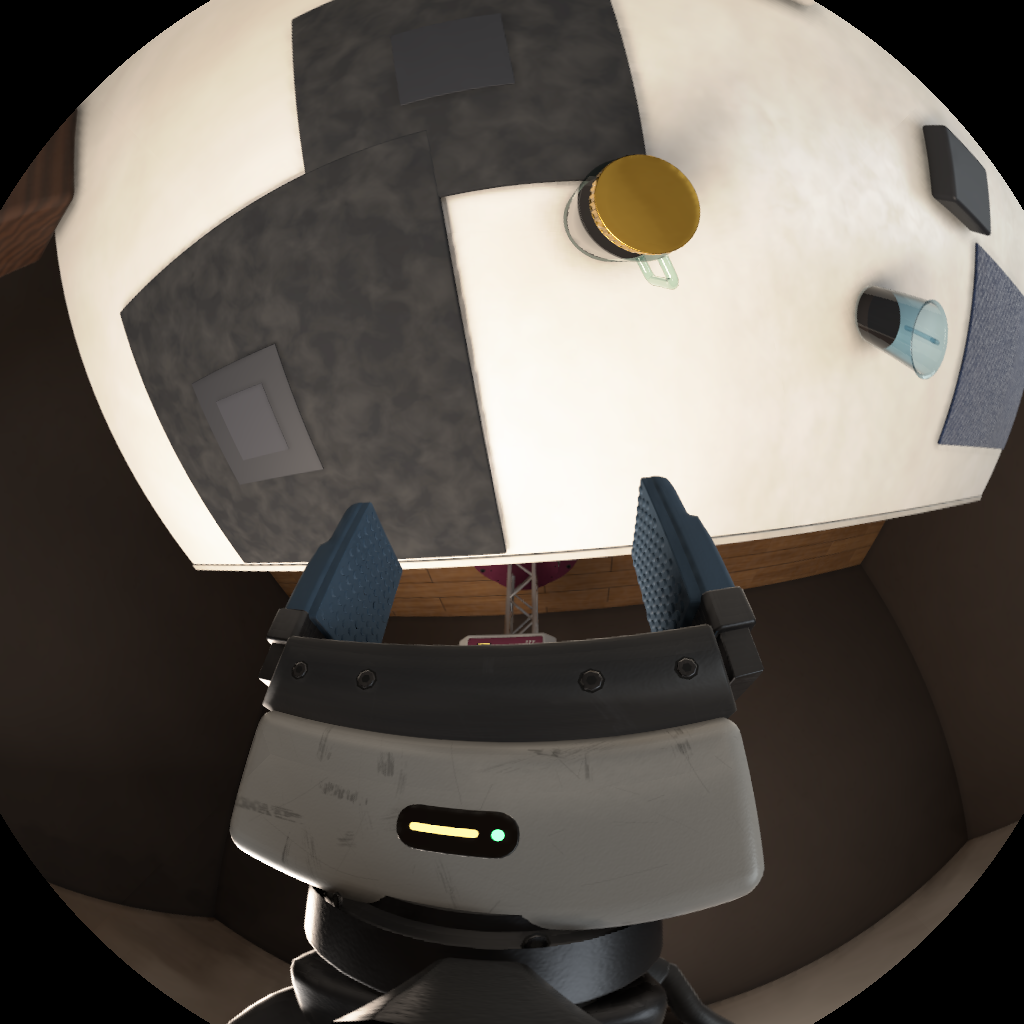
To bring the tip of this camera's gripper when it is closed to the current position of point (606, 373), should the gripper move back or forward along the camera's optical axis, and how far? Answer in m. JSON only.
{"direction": "forward", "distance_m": 0.266}

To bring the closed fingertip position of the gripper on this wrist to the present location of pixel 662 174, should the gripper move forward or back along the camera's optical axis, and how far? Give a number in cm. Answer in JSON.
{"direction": "forward", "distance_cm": 2.0}

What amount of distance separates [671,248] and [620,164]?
0.071 m

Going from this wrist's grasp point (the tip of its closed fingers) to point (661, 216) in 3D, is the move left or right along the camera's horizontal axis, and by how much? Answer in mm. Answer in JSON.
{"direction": "right", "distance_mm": 105}

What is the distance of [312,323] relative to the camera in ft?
1.137

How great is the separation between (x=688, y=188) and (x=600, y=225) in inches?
2.94

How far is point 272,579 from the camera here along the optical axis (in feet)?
6.761

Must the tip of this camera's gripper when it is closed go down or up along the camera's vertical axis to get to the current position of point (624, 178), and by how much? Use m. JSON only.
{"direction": "up", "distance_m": 0.230}

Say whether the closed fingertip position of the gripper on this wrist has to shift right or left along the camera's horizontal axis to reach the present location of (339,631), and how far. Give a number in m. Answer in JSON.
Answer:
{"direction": "left", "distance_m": 0.049}

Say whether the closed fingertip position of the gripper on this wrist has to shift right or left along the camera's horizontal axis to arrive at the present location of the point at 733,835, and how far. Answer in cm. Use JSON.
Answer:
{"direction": "right", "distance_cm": 3.4}

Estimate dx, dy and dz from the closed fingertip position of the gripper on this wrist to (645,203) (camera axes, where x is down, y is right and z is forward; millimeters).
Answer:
(-217, 93, 37)

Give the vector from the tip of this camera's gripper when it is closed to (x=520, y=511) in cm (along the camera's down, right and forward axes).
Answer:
(-0.7, 1.5, 40.6)

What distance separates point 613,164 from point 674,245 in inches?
2.86

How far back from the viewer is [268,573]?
2028mm

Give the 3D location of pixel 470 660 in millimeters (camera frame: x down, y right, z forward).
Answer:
(28, -8, 64)

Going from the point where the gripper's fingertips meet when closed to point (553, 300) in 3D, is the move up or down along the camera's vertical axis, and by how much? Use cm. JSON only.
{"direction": "up", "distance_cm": 23.9}

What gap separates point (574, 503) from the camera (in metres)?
0.524

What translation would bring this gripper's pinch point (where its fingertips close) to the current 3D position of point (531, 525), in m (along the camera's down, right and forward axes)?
(0.014, 0.032, 0.423)

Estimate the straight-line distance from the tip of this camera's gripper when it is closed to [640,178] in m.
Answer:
0.250

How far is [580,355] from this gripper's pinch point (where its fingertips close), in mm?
327
